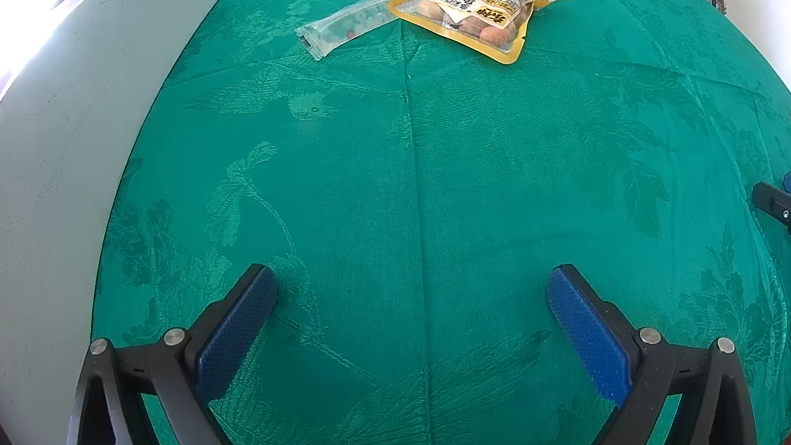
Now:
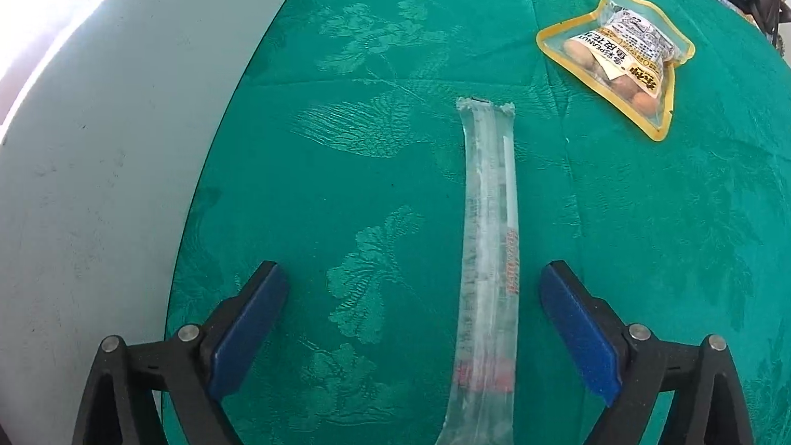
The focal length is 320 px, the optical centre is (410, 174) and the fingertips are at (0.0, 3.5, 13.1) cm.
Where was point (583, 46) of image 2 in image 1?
[432, 3]
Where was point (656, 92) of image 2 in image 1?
[504, 24]
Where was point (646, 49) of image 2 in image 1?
out of view
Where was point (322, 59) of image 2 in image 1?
[223, 56]
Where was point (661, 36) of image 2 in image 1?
out of view
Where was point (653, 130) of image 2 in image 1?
[501, 55]
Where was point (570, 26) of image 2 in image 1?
out of view
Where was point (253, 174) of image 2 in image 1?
[166, 143]
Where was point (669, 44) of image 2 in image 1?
out of view
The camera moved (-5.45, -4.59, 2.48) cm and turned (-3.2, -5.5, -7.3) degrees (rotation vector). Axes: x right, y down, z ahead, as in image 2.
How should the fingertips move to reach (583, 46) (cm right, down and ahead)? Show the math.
Match in image 1: (432, 3)
Lens distortion: too large to triangulate
Estimated depth ≈ 15.8 cm
Right of the camera ≈ 10.2 cm
Down from the camera ≈ -7.5 cm
Offset = (right, down, depth) - fingertips = (10.2, -7.5, 15.8) - (0.0, 3.5, 13.1) = (10.2, -11.0, 2.7) cm
Between the fingers? no
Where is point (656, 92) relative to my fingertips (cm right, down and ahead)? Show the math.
Match in image 1: (504, 24)
Lens distortion: too large to triangulate
Estimated depth ≈ 14.0 cm
Right of the camera ≈ 14.2 cm
Down from the camera ≈ -4.7 cm
Offset = (right, down, depth) - fingertips = (14.2, -4.7, 14.0) - (0.0, 3.5, 13.1) = (14.2, -8.2, 0.9) cm
Between the fingers? no
